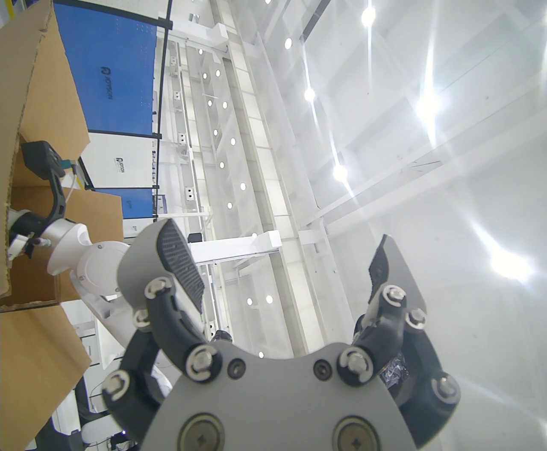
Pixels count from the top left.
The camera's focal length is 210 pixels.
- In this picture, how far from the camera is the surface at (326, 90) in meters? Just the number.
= 3.72
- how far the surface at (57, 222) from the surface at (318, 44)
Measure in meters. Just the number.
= 4.91
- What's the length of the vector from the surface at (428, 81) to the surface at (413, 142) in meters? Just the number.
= 0.75
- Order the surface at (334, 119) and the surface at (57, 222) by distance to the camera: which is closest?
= surface at (57, 222)
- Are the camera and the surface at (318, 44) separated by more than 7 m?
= nope
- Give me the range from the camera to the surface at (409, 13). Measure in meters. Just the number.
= 2.38
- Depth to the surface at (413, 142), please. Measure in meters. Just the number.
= 2.78
